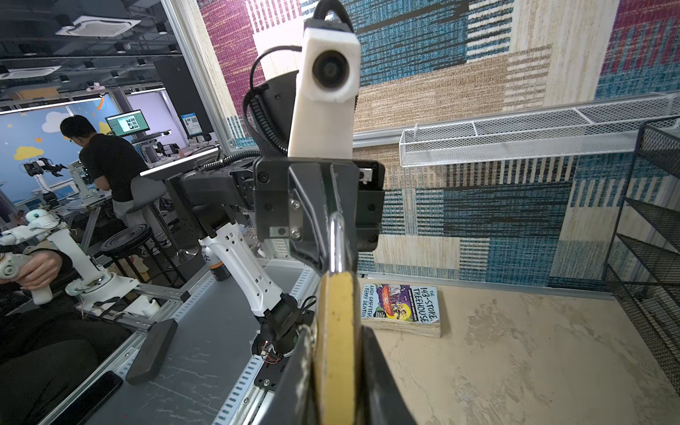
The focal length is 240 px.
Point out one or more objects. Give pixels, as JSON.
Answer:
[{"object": "cassette vent", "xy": [97, 26]}]

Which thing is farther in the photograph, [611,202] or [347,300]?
[611,202]

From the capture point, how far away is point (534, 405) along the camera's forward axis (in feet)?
1.33

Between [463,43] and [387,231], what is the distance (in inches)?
18.01

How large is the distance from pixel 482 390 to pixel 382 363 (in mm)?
523

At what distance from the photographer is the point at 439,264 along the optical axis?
71.4 centimetres

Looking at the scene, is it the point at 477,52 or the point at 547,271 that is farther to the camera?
the point at 547,271

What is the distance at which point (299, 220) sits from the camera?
0.532 ft

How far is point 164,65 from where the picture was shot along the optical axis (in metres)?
0.75

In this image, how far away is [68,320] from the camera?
843 mm

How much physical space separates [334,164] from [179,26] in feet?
2.36

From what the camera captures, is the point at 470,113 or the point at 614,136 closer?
the point at 614,136

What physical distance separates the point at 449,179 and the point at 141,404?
0.89 meters

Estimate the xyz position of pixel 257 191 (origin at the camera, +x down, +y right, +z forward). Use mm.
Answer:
(-12, -57, 173)

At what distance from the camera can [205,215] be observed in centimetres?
39.7

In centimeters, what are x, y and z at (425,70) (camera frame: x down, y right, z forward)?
(-27.2, 18.6, 50.0)

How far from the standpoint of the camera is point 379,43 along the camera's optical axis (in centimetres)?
50.4

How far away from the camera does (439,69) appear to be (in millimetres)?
492
